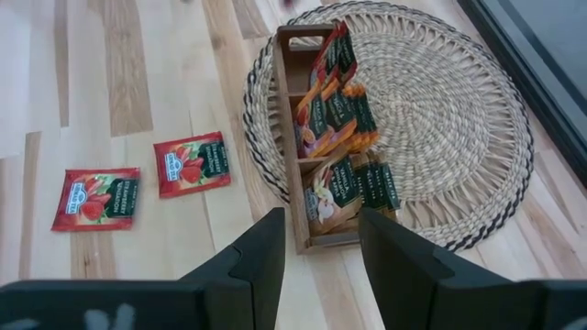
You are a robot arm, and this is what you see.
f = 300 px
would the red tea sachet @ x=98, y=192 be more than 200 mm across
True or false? false
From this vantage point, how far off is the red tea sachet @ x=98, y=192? Roughly 306 mm.
